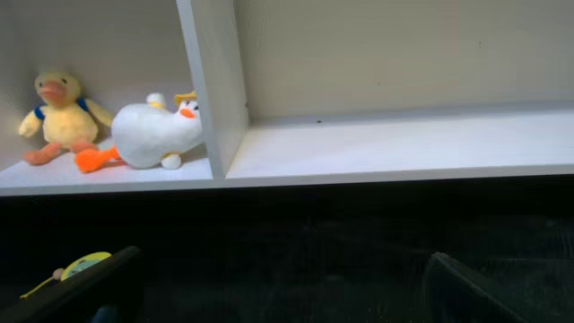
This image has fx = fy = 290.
Prompt: State the lateral offset of the yellow duck with respect to the gripper tips. Measure in mm.
Response: 306 to the left

Prompt: Tell me the distance from the camera to the yellow duck. Measure in mm. Digits only.
Response: 406

